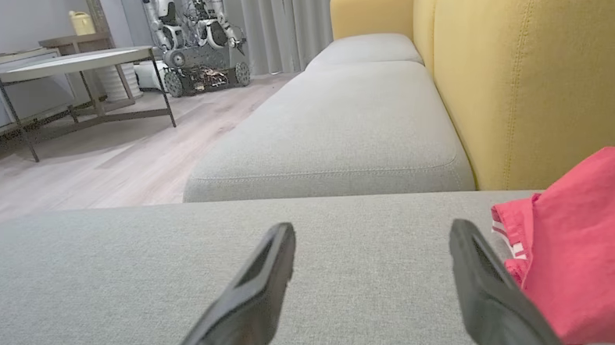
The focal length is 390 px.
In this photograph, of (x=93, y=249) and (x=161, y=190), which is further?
(x=161, y=190)

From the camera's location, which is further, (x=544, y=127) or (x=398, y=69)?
(x=398, y=69)

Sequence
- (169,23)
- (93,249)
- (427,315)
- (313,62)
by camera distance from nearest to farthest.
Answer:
(427,315), (93,249), (313,62), (169,23)

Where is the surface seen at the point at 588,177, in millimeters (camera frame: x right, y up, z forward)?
(216, -3, 269)

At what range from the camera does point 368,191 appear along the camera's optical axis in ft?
2.248

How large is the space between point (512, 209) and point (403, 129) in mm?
471

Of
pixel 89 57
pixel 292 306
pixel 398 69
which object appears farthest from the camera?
pixel 89 57

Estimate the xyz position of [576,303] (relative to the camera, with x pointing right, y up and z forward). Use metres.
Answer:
(0.166, -0.081, 0.210)

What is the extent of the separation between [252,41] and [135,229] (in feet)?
11.982

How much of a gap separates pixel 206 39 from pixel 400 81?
2710 millimetres

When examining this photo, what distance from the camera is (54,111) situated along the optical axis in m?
2.741

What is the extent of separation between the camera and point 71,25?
325.1 cm

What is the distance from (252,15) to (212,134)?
6.579ft

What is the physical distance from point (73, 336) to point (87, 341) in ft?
0.068

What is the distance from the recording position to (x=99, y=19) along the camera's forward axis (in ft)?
10.872

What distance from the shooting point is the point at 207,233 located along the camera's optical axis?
47.1 centimetres

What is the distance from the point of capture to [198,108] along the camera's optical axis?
2905 mm

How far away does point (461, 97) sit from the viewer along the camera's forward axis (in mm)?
846

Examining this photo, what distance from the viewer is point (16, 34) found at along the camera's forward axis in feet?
9.292

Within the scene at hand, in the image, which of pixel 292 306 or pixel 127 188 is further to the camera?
pixel 127 188

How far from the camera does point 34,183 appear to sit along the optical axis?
1930 mm

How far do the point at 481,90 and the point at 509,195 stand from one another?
0.269m

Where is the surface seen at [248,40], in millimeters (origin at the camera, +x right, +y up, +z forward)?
(-542, 1252, 3917)
